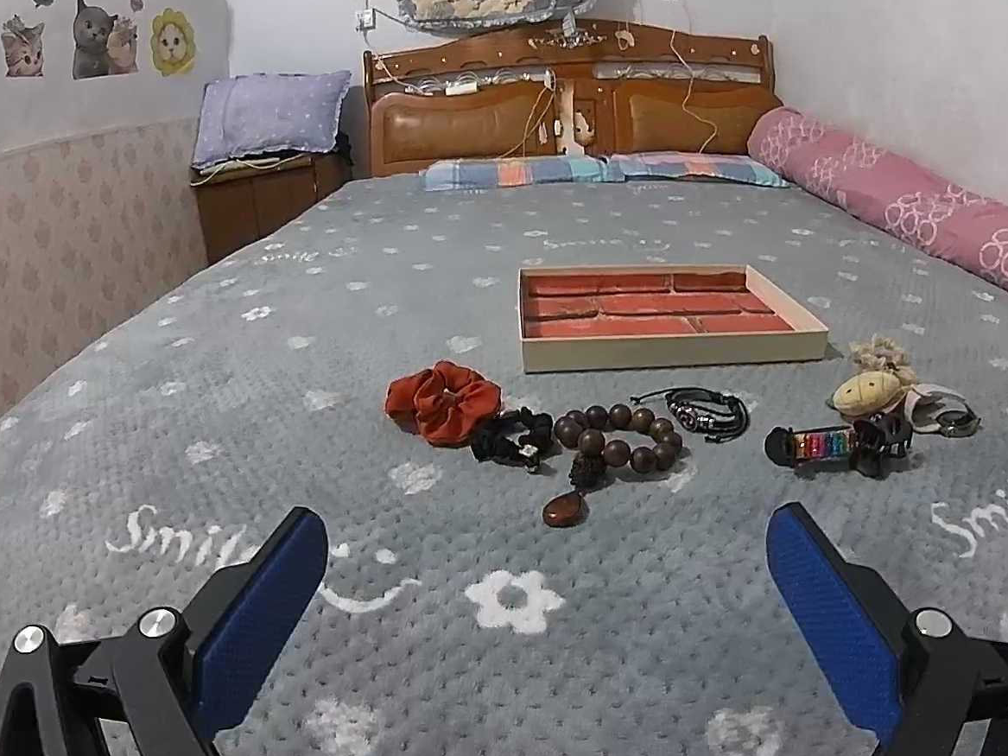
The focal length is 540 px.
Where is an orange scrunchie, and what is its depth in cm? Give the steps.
Position in the image: (440, 402)
Endpoints: (407, 376), (477, 423)
Size in pixels = √((477 − 407)² + (423 − 376)²) = 84 px
True size ≈ 6.7 cm
Distance from the camera = focal length × true size / size in pixels = 540 × 6.7 / 84 = 43.1 cm
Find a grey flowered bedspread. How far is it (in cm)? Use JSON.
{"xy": [507, 718], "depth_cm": 20.6}
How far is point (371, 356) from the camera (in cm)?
56.2
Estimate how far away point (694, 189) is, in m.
1.584
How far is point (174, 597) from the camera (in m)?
0.243
